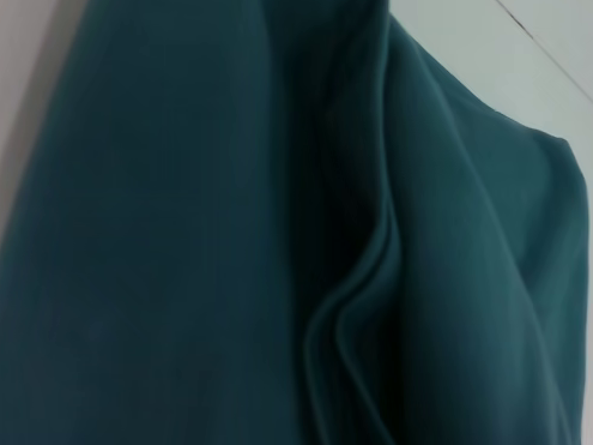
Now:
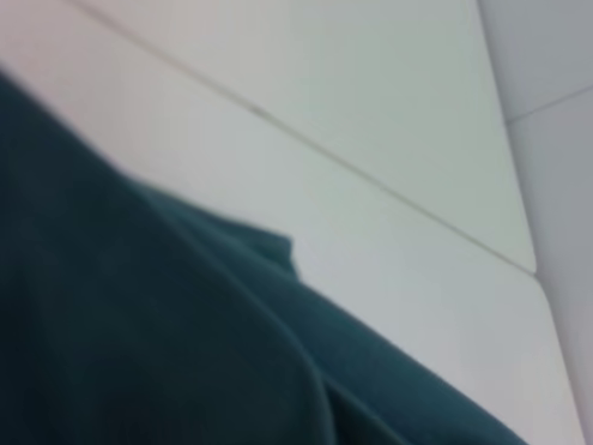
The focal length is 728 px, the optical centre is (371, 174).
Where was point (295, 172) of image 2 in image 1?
[541, 84]
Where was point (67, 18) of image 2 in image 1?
out of view
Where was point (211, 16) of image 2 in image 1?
out of view
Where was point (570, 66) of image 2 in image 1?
out of view
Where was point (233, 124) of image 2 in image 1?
[498, 26]
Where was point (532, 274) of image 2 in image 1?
out of view
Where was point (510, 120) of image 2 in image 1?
out of view
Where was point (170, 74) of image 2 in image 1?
out of view
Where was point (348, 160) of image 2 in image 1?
[581, 84]
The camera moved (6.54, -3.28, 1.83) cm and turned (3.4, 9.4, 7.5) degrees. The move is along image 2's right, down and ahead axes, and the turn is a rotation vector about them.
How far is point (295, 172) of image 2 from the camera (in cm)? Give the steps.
Same point in image 1: (541, 84)
Lens distortion: small
Without the rotation = (541, 84) rotated by (-3.4, -9.4, -7.5) degrees = (408, 116)
Shift in x = 408 - 295 = 113 px
Pixels from centre = 408 - 371 = 37 px
Depth = (focal length * move right - pixels from centre * move ahead) / shift = (728 * 6.54 - 37 * 1.83) / 113 = (4761.12 - 67.71) / 113 = 4693.41 / 113 = 41.5 cm
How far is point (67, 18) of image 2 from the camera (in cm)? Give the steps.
Same point in image 1: out of view, so can't triangulate
Depth by eye ~ 30.3 cm
